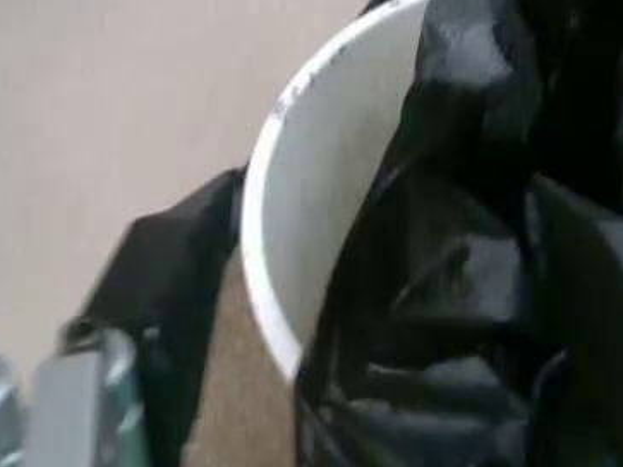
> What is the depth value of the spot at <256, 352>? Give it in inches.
22 in
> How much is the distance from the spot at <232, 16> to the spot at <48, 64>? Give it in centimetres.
19 cm
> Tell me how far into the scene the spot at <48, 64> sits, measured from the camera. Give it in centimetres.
42 cm
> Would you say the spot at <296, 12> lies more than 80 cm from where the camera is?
no
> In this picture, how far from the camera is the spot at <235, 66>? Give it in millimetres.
586 mm
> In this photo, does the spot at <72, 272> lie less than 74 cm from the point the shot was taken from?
yes
